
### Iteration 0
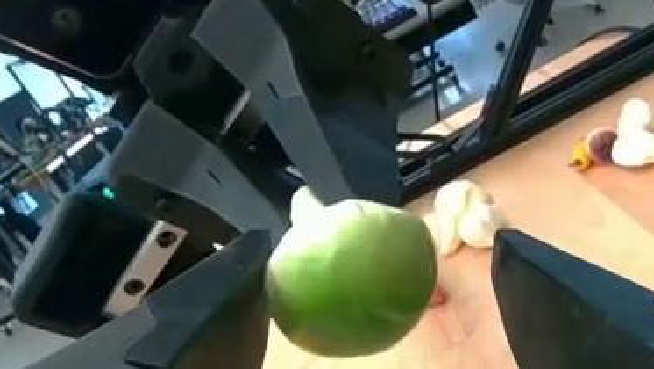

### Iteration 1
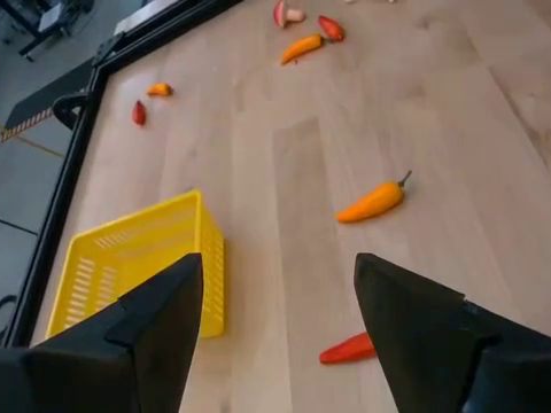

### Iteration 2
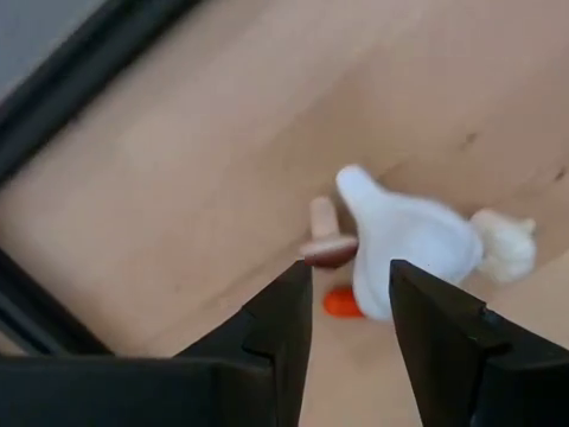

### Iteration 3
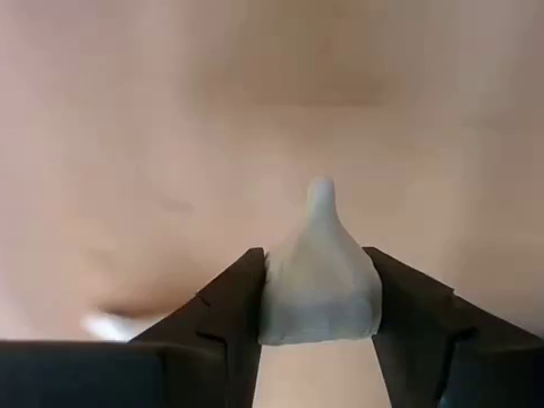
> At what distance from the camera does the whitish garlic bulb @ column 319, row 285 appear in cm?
8 cm
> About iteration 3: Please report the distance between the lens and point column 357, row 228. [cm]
17 cm
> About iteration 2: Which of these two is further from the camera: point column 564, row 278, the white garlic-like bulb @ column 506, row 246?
point column 564, row 278
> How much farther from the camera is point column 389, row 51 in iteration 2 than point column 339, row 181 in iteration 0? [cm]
6 cm
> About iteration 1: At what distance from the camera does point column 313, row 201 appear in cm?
31 cm
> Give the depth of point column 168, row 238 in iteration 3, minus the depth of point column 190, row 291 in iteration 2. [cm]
-4 cm
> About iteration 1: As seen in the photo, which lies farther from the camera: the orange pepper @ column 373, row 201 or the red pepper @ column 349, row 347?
the orange pepper
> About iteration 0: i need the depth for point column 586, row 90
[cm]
57 cm
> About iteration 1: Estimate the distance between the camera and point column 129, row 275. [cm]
36 cm
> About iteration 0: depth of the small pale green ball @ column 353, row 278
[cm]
9 cm
